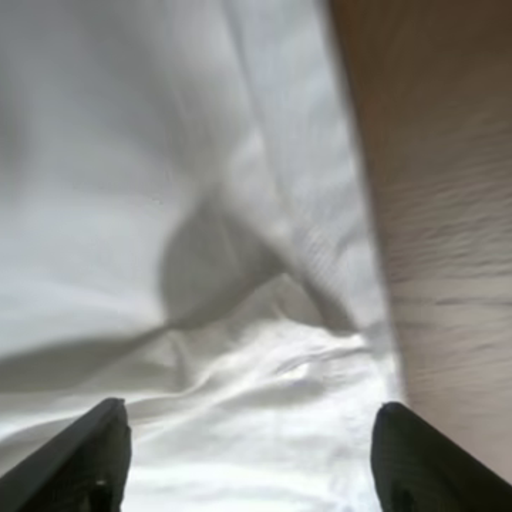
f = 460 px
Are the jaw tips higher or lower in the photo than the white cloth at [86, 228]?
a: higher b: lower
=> b
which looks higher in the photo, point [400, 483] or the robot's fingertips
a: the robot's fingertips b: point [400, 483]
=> a
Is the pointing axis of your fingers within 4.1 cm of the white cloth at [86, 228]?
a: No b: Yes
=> a
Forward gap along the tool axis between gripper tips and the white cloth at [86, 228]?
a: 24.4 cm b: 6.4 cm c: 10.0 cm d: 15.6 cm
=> b
